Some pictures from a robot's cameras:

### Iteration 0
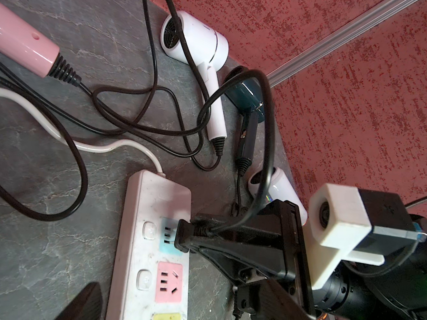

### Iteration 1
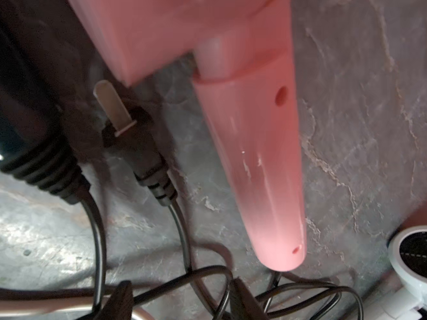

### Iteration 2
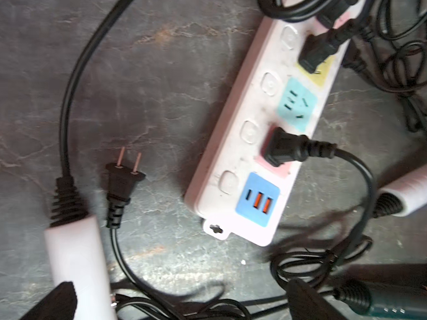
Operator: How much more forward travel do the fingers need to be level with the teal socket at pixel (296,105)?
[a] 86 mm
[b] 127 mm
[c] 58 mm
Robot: b
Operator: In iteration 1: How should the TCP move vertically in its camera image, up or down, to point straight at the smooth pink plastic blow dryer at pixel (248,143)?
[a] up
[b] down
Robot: a
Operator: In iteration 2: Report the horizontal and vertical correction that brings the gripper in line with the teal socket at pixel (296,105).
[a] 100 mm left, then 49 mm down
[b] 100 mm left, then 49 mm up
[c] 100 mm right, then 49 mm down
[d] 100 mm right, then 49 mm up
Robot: d
